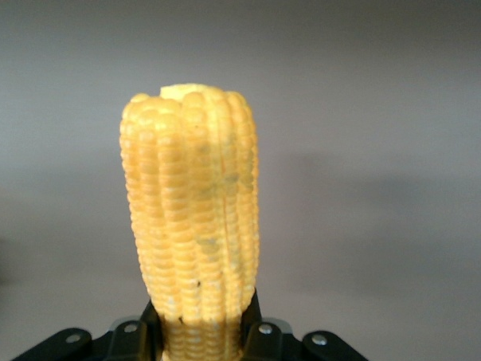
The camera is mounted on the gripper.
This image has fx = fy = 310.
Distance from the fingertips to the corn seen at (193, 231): 0.069 m.
